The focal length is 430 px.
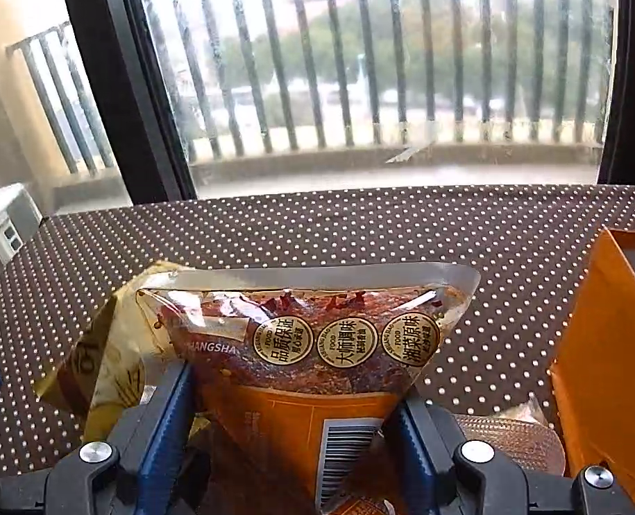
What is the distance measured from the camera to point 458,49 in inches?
20.26

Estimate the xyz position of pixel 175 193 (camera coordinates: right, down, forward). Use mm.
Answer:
(-215, -98, 628)

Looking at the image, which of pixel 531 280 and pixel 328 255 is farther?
pixel 328 255

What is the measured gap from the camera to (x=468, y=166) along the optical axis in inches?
24.98

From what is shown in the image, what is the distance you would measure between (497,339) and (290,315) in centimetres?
21.8

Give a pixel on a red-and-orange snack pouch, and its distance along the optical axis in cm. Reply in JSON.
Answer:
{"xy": [317, 369], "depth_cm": 9.6}

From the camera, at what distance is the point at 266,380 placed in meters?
0.097

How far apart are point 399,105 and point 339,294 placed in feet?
1.778

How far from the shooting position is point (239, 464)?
10.3cm

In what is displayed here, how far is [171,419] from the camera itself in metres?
0.086

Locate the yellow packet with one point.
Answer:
(102, 369)

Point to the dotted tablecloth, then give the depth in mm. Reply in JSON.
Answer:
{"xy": [359, 231], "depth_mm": 382}

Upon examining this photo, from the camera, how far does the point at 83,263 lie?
1.305 ft

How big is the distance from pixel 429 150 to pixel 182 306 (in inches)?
23.04

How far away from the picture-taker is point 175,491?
8.0 centimetres

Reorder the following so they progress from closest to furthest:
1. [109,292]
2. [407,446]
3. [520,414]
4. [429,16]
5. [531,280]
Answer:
[407,446] → [520,414] → [531,280] → [109,292] → [429,16]

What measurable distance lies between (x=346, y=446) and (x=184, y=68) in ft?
1.921

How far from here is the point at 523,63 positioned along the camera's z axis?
51.2 centimetres

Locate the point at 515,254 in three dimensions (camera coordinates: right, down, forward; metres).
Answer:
(0.165, -0.003, 0.333)

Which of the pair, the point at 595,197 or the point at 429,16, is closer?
the point at 595,197
